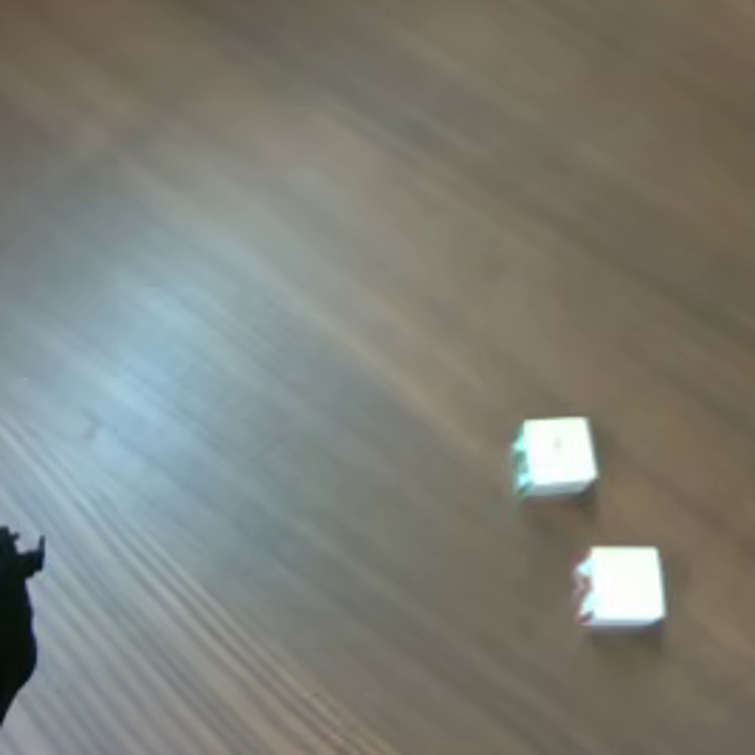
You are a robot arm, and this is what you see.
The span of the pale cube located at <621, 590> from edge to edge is 0.038 meters.
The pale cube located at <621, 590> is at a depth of 0.395 meters.
